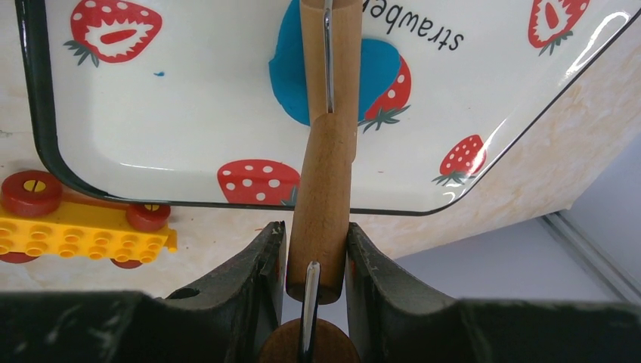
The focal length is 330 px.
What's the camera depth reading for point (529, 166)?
0.387 m
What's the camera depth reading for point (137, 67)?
0.170 m
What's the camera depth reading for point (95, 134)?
0.187 m
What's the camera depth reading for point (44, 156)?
0.175 m
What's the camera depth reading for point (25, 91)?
0.164 m
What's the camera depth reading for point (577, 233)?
0.548 m
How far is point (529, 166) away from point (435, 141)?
0.176 m
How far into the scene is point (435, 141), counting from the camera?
0.292 m
